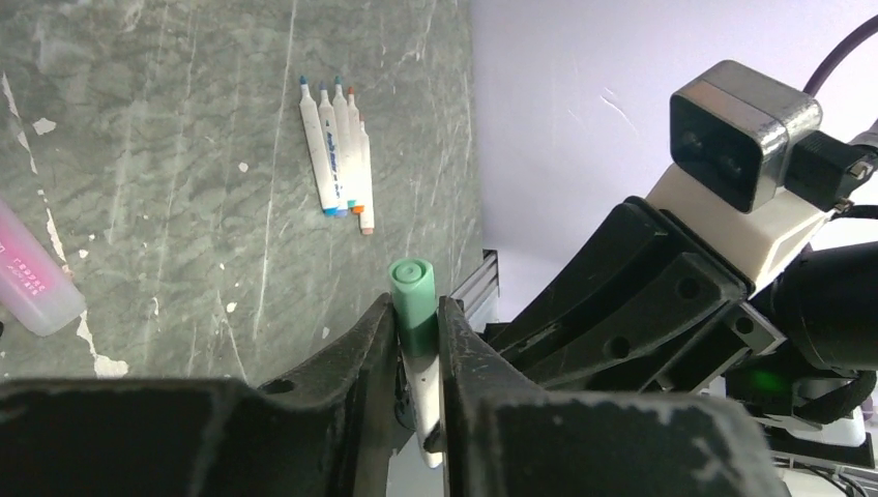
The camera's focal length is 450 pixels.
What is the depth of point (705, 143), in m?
0.161
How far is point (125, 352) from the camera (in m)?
0.238
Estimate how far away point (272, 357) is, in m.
0.336
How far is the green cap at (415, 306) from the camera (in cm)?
12.1
